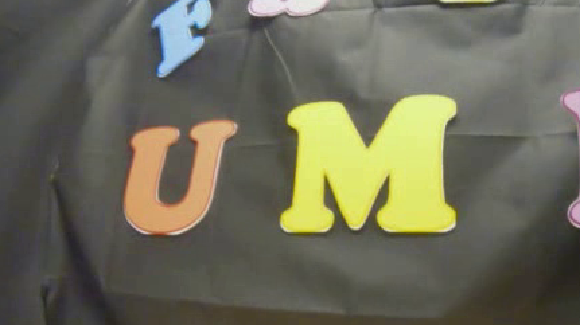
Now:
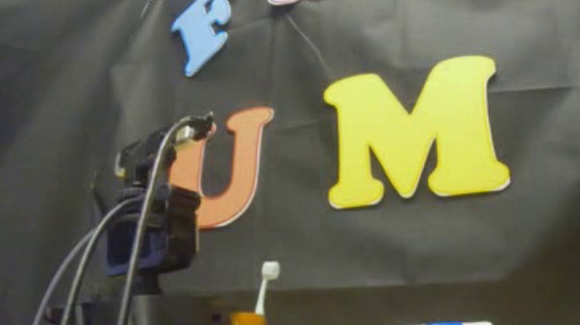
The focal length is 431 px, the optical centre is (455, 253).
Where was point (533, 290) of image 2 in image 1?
out of view
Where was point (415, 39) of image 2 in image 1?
[383, 70]
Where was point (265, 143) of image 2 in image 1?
[225, 157]
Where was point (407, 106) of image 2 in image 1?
[365, 139]
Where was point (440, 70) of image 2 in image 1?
[403, 106]
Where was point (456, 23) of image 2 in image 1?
[426, 58]
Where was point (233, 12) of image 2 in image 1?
[213, 17]
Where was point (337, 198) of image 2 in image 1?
[288, 221]
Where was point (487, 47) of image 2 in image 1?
[452, 87]
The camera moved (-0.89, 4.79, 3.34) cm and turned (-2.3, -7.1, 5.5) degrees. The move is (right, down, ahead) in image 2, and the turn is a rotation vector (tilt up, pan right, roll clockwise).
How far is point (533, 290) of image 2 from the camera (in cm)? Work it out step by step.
Same point in image 1: out of view, so can't triangulate
Depth: about 75.5 cm
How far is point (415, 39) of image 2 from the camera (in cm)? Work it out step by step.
Same point in image 1: (383, 70)
Lens distortion: too large to triangulate
Depth: about 82.7 cm
